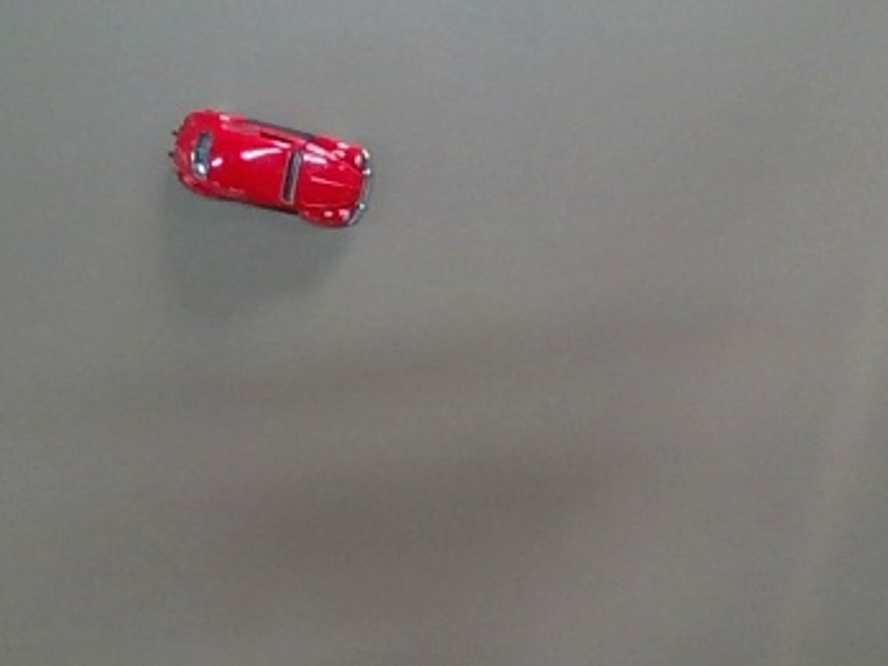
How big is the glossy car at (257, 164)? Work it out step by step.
True span ~ 10.7 cm
Opposite edges: (174, 143), (365, 191)
Apparent span = sqrt((365 - 174)**2 + (191 - 143)**2) = 197 px
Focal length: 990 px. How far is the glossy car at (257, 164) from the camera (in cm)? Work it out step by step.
Depth = focal length * true span / apparent span = 990 * 10.7 / 197 = 53.8 cm
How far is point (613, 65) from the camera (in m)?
0.56
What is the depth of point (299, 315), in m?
0.59
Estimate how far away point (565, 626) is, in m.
0.64
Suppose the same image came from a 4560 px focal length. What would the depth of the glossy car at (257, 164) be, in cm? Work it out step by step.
Depth = focal length * true span / apparent span = 4560 * 10.7 / 197 = 247.7 cm
